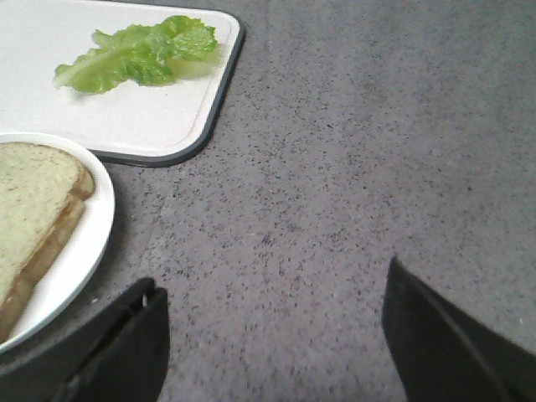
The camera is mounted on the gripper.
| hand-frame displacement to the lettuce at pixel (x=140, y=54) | left: 12.7 centimeters, up: 5.4 centimeters and forward: 32.6 centimeters |
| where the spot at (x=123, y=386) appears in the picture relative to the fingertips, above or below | below |
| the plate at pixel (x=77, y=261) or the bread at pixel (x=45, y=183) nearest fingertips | the plate |
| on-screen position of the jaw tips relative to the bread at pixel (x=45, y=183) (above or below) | below |
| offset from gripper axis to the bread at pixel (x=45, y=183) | left: 15.5 centimeters and down: 2.5 centimeters |
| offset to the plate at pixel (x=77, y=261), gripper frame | left: 12.7 centimeters, down: 6.8 centimeters and forward: 14.0 centimeters |
